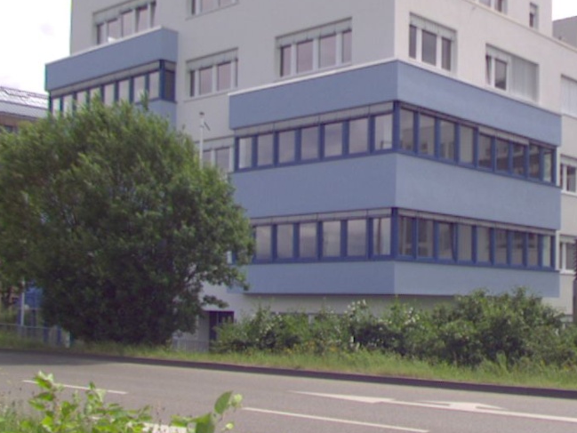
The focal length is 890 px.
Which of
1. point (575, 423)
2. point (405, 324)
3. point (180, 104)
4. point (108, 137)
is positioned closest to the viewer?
point (575, 423)

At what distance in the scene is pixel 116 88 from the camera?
43909mm

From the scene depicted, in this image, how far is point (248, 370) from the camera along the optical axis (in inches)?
651

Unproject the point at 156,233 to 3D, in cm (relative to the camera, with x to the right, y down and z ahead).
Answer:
(-295, 39, 2046)

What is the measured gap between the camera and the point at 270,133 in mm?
35393

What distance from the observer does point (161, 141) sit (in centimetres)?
2121

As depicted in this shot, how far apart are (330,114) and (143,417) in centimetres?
2340

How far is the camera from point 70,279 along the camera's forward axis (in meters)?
21.3

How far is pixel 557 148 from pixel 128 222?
23050 mm

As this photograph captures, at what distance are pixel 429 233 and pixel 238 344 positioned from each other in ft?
46.2

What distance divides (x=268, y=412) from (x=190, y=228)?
11.4 meters

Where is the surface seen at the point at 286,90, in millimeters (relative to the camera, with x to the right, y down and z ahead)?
(4, -4734, 34823)

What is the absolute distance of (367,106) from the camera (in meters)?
31.7

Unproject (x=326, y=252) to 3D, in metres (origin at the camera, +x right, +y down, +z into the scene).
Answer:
(1.46, 1.32, 33.47)

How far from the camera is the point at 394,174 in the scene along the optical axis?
3059cm

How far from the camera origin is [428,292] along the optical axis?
31431mm

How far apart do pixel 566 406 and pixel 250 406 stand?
13.5 feet

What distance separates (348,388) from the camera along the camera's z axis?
45.3 ft

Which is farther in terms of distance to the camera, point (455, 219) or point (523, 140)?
point (523, 140)

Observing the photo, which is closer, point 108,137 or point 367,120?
point 108,137

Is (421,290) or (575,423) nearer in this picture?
(575,423)

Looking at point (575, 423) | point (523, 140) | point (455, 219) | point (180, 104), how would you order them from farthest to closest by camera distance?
point (180, 104) > point (523, 140) > point (455, 219) > point (575, 423)

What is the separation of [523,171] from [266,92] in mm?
11133
